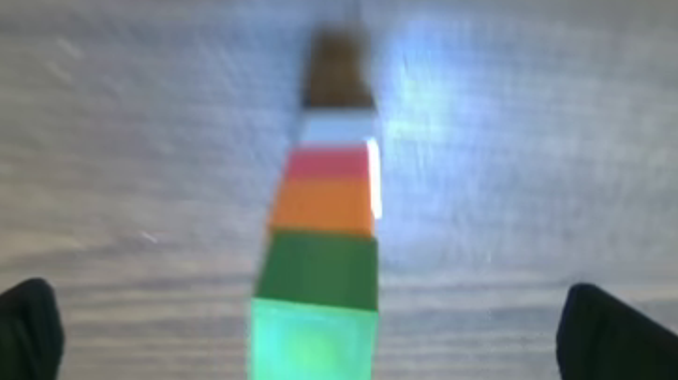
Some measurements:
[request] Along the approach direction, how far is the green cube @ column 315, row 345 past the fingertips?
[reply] about 1.8 centimetres
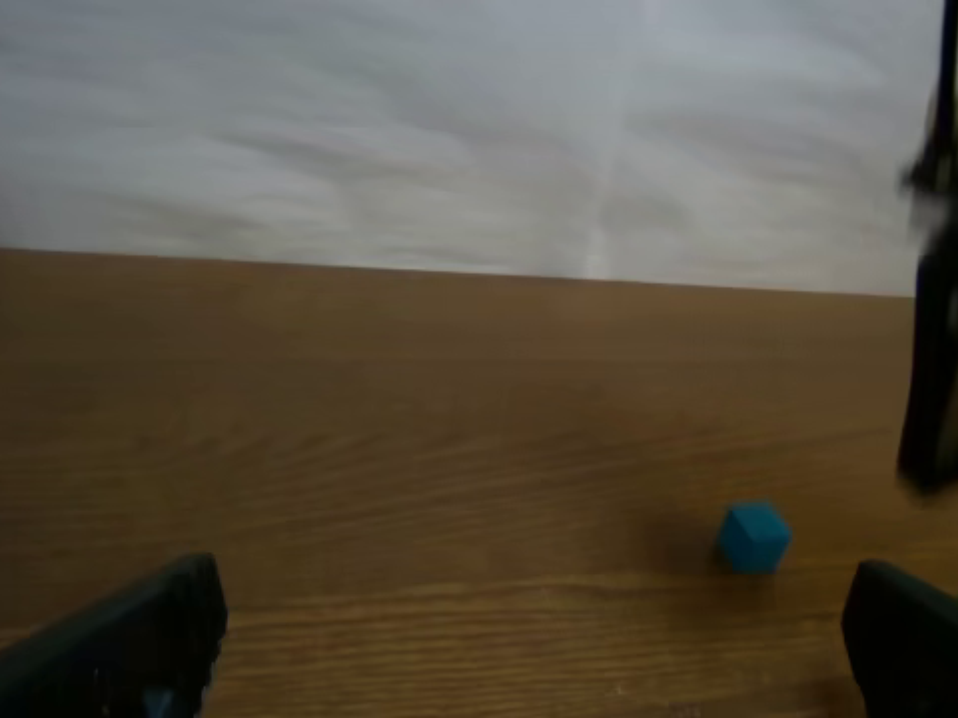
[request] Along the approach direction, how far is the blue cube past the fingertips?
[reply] about 20.5 centimetres
